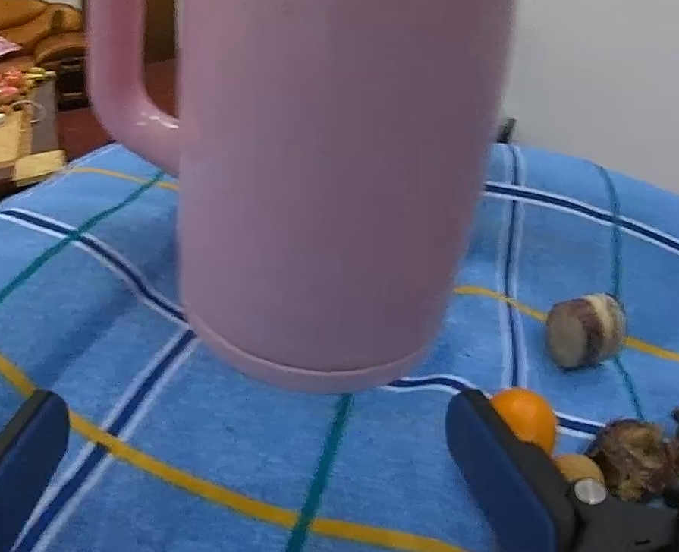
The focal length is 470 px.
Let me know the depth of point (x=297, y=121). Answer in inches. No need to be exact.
5 inches
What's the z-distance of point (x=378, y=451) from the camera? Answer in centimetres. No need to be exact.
17 centimetres
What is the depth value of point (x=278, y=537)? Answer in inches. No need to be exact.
5 inches
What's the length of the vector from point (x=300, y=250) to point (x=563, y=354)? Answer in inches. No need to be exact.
6 inches
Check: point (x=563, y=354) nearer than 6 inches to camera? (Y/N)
N
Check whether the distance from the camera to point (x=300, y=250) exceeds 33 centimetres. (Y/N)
N
